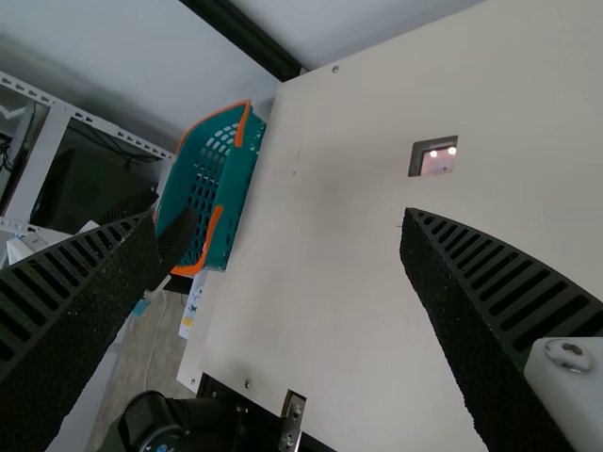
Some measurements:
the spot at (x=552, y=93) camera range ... 0.392 metres
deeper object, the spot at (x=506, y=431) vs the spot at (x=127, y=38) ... the spot at (x=127, y=38)
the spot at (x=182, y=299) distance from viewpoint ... 2.234 metres
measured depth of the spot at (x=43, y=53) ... 1.030 metres
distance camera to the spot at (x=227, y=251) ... 0.734 metres
